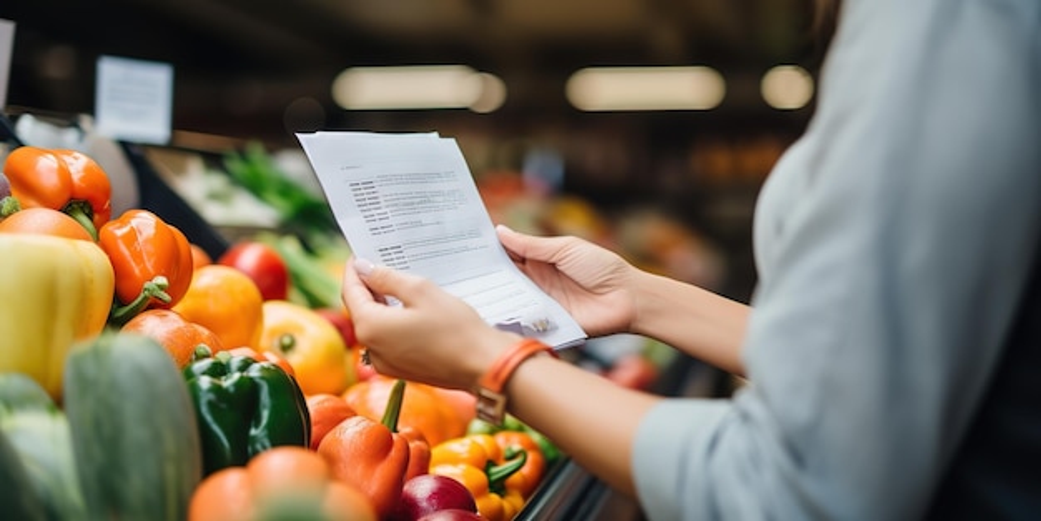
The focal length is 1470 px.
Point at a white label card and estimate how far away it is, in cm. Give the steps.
Pixel: (133, 100)
Opposite edges: (115, 57), (152, 143)
Apparent size = √((152 - 115)² + (143 - 57)²) = 94 px
Actual size ≈ 11.4 cm
Distance = focal length · actual size / apparent size = 1470 · 11.4 / 94 = 178.3 cm
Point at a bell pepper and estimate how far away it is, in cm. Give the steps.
Pixel: (243, 408)
Opposite edges: (182, 372), (308, 445)
Apparent size = √((308 - 182)² + (445 - 372)²) = 146 px
Actual size ≈ 9.8 cm
Distance = focal length · actual size / apparent size = 1470 · 9.8 / 146 = 98.7 cm
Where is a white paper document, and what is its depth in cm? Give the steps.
Pixel: (429, 225)
Opposite edges: (316, 132), (572, 345)
Apparent size = √((572 - 316)² + (345 - 132)²) = 333 px
Actual size ≈ 24.3 cm
Distance = focal length · actual size / apparent size = 1470 · 24.3 / 333 = 107.3 cm
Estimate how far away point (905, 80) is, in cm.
84.2
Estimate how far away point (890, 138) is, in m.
0.839
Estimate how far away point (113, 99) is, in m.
1.767
